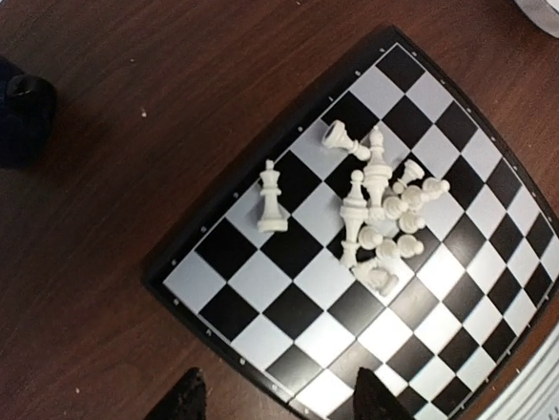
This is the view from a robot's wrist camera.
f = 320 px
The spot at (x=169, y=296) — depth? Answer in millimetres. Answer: 211 mm
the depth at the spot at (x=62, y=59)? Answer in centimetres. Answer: 23.0 cm
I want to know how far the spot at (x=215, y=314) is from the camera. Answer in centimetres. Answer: 21.2 cm
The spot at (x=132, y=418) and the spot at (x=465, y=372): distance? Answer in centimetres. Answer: 29.1 cm
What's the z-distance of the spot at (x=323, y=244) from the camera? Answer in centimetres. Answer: 21.5 cm
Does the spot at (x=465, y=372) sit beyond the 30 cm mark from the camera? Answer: nope
